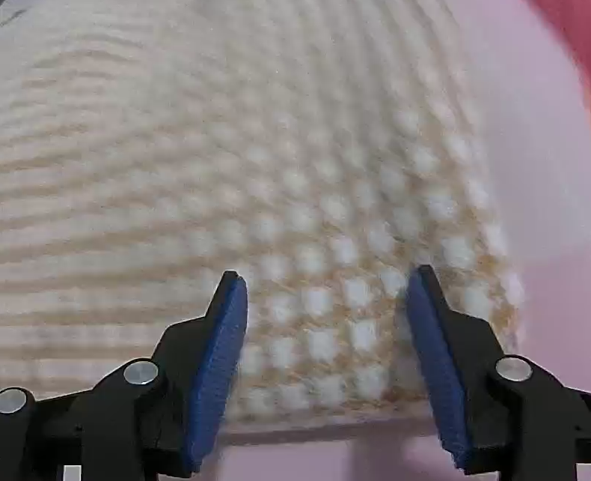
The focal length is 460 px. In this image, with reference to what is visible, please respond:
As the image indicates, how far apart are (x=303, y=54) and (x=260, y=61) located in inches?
0.75

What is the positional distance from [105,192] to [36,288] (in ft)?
0.160

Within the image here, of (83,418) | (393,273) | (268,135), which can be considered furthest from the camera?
(268,135)

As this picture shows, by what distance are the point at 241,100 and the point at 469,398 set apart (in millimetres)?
141

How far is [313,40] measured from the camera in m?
0.176

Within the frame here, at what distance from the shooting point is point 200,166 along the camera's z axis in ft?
0.539

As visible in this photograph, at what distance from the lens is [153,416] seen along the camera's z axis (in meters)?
0.073

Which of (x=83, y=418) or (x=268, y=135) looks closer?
(x=83, y=418)

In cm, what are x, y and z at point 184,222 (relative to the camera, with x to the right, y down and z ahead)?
(-3.9, -0.5, 15.7)

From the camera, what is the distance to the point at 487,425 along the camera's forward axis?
68 mm

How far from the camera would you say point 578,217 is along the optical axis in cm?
14.5

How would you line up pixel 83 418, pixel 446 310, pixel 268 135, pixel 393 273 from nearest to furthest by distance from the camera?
pixel 83 418 → pixel 446 310 → pixel 393 273 → pixel 268 135

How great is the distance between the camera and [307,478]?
14.1 centimetres

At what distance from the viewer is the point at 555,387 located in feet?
0.227

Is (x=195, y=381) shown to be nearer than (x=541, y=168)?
Yes

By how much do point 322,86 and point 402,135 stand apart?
4.2 cm

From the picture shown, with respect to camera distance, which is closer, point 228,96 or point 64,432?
point 64,432

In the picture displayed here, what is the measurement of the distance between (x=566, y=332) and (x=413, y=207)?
0.229 feet

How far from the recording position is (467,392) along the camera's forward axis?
75 millimetres

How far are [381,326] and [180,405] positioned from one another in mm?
67

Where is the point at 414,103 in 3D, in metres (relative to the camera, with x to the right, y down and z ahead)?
(0.039, -0.044, 0.143)

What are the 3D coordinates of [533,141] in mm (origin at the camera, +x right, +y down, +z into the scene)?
(95, -37, 162)

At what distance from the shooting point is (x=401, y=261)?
131mm
